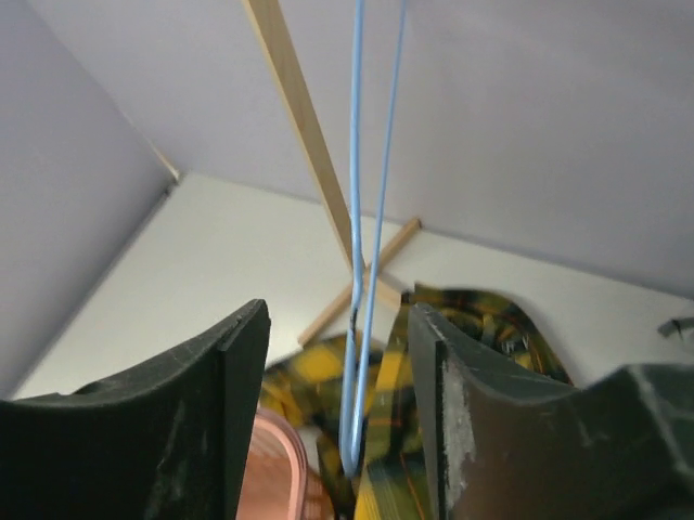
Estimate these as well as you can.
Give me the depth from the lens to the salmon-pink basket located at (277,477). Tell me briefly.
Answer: Estimated at 54.6 cm.
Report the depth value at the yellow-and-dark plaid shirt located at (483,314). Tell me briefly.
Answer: 55.3 cm from the camera.
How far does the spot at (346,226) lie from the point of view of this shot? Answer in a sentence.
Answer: It's about 54.4 cm away.
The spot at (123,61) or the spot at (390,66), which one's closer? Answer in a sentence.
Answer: The spot at (390,66) is nearer the lens.
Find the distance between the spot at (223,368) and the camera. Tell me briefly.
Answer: Looks like 9.8 cm.
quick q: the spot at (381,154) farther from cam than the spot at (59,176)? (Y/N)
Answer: N
